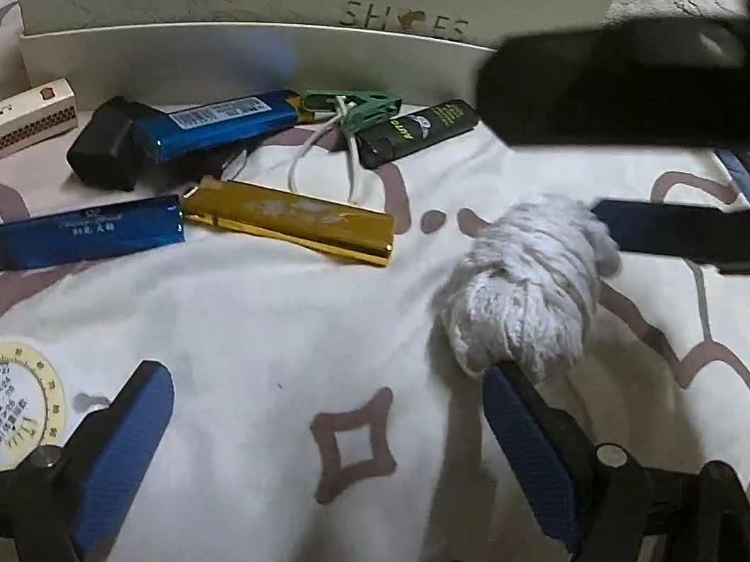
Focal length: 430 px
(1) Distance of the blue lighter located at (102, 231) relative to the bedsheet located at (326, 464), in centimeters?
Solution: roughly 10.6 cm
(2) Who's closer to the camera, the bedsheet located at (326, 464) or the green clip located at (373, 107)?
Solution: the bedsheet
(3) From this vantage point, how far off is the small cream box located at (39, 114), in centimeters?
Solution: It's about 15.7 cm away.
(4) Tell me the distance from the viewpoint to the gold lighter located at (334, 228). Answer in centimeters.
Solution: 15.0 cm.
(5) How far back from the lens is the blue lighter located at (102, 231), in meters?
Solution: I'd say 0.138 m.
